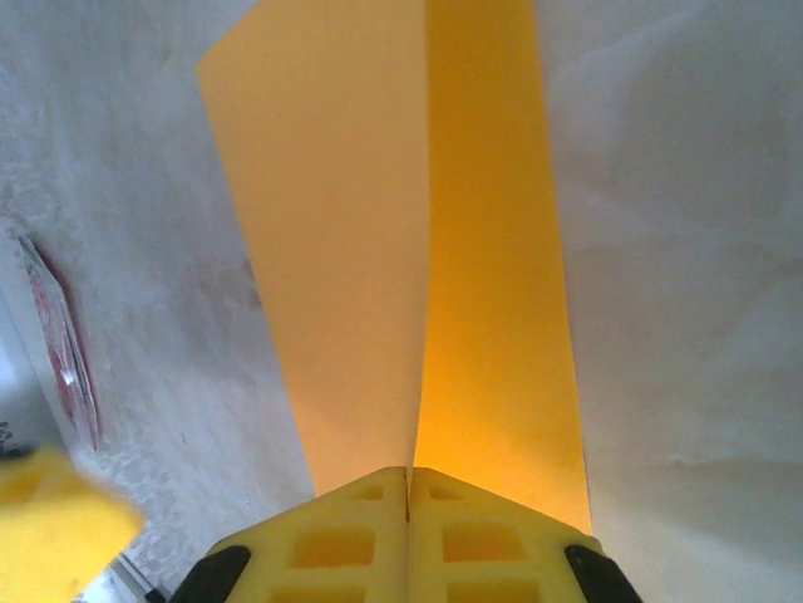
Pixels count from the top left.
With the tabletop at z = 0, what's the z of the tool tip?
0.025 m

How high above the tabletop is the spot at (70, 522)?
0.065 m

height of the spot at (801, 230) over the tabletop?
0.000 m

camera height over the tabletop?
0.078 m

